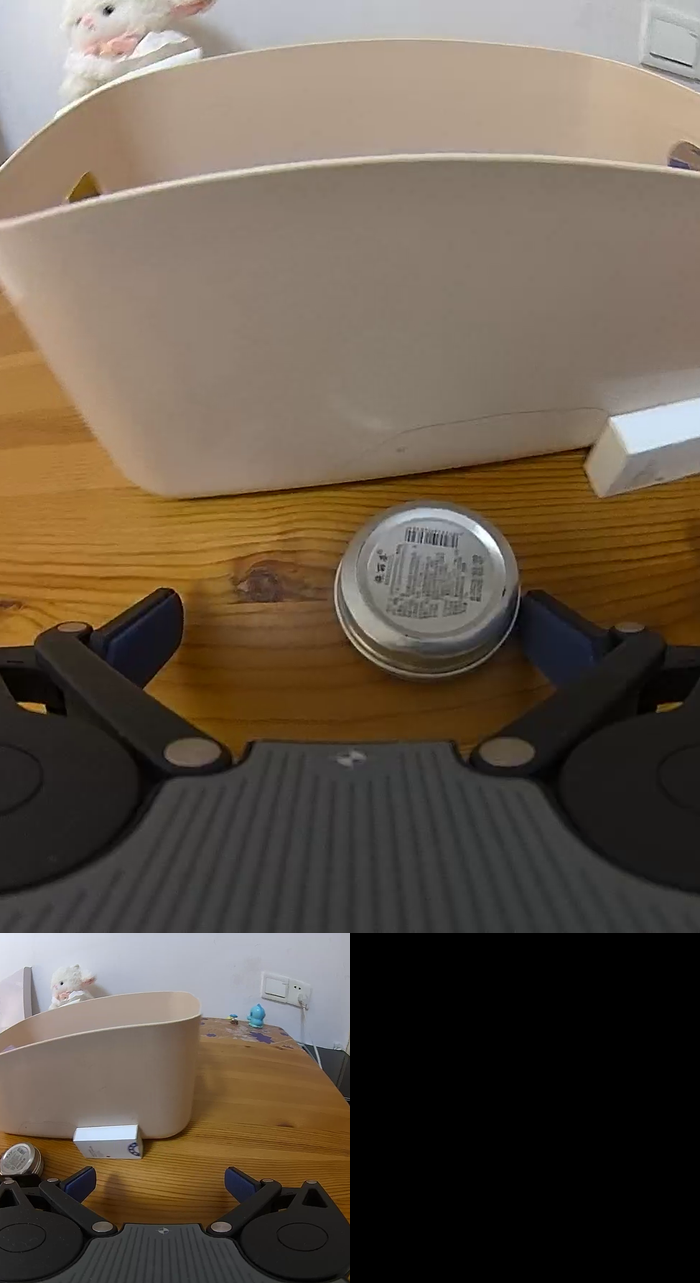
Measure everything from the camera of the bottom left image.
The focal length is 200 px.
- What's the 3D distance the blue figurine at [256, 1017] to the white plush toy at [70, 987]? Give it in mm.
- 535 mm.
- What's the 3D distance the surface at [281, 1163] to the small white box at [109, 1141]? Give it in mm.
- 165 mm.
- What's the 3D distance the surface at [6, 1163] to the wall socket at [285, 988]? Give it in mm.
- 750 mm.
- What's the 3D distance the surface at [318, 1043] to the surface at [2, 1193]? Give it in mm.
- 829 mm.
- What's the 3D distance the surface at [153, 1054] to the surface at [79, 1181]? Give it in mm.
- 91 mm.
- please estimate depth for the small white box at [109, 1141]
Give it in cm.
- 16 cm.
